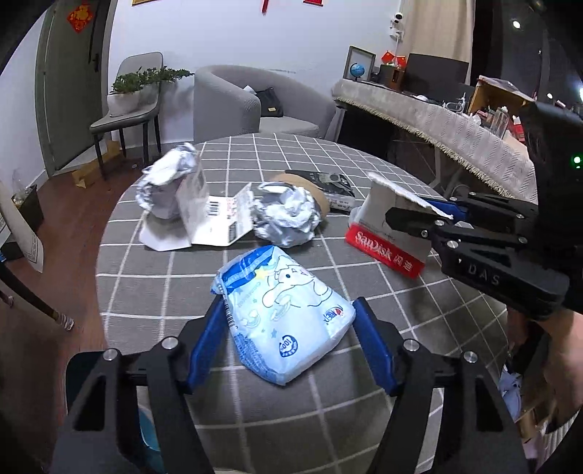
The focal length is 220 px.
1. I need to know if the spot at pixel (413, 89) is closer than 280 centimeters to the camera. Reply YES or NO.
YES
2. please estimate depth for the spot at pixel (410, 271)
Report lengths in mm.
approximately 171 millimeters
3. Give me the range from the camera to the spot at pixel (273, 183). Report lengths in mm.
approximately 169 millimeters
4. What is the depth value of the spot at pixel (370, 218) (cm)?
approximately 17.8 centimeters
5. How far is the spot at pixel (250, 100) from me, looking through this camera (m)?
approximately 0.709 meters
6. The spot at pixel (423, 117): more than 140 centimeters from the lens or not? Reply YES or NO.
NO
